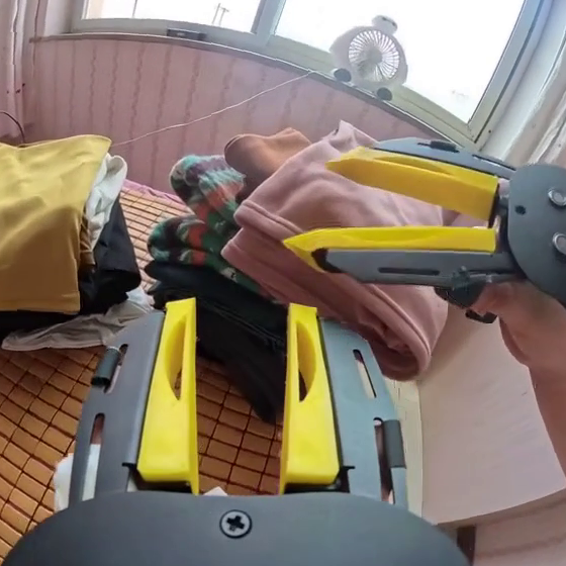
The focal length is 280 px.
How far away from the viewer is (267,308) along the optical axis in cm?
35.2

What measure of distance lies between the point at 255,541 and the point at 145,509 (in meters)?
0.023

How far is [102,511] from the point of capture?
0.038 m

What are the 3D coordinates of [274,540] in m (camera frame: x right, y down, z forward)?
(0.000, 0.048, 0.040)

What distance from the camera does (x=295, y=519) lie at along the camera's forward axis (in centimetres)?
4.4

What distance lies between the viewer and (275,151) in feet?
1.088

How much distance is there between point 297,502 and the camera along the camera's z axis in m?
0.047

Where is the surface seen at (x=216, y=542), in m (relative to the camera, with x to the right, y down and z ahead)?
(-0.011, 0.048, 0.038)

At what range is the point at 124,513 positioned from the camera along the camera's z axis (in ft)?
0.127

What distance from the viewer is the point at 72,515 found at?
3.5 cm

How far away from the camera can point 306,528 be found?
0.043 m

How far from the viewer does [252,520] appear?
4.3 centimetres

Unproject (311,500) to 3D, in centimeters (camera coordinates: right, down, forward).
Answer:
(0.7, 4.4, 4.8)
